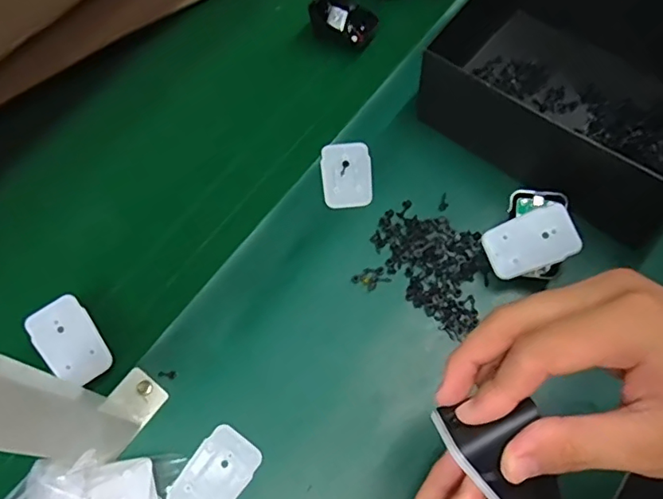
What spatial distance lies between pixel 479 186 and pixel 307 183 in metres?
0.156

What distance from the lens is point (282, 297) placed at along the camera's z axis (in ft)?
1.465

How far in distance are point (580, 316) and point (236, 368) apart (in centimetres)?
28.1

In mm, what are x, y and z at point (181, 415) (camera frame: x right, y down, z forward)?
(-117, 130, 417)

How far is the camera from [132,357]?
43.6cm

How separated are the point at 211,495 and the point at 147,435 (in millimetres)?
70

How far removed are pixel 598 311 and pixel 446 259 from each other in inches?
9.44

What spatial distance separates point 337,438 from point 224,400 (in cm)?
9.3

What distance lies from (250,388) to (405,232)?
0.604ft

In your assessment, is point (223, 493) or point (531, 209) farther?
point (531, 209)

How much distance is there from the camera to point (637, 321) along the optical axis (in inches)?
8.08

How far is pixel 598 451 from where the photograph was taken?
0.215 meters

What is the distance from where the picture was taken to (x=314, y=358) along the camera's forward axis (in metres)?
0.433

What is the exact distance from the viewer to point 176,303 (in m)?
0.463

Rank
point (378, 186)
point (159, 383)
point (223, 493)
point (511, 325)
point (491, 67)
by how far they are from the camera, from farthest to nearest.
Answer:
point (491, 67)
point (378, 186)
point (159, 383)
point (223, 493)
point (511, 325)

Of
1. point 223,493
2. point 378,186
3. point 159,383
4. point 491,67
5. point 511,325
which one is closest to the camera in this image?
point 511,325

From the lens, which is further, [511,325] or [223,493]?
[223,493]

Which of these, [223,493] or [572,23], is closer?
[223,493]

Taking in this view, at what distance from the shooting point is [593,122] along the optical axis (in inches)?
19.77

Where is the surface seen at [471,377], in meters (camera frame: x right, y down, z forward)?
(0.066, 0.060, 0.252)

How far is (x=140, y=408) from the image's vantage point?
41.7 centimetres

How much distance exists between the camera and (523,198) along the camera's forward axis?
0.439 metres

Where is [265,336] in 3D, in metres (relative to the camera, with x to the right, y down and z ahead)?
(-0.054, 0.071, 0.436)
